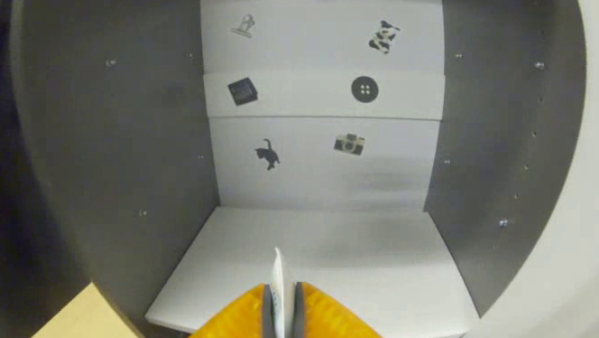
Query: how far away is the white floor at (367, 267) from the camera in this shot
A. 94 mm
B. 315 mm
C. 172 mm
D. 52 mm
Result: B
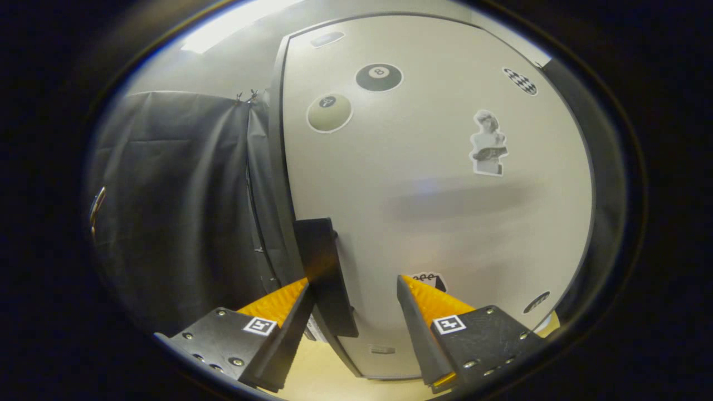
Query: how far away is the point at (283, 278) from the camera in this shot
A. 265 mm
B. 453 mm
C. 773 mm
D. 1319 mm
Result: C
